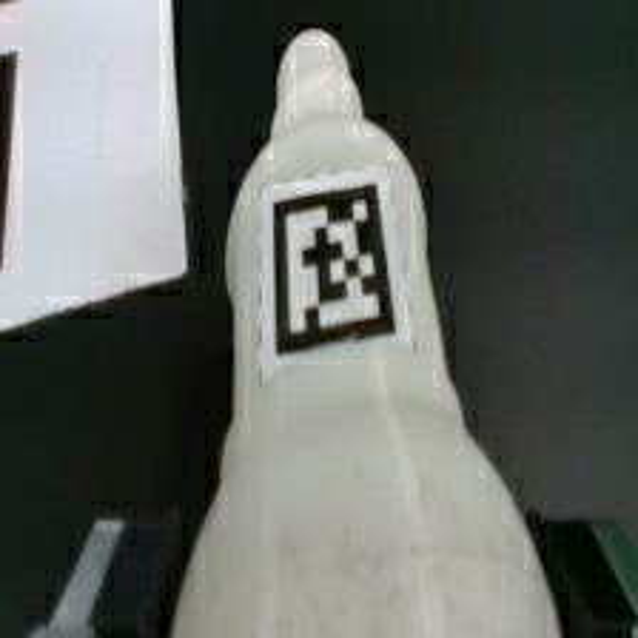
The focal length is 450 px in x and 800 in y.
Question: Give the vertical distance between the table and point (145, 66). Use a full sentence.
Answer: Point (145, 66) is 0.000 m above the table.

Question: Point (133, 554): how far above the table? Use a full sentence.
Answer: Point (133, 554) is 0.029 m above the table.

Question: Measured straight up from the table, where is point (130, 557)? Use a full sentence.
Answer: Relative to the table, the height of point (130, 557) is 0.029 m.

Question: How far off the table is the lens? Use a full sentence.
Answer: The lens's height over the table is 0.108 m.

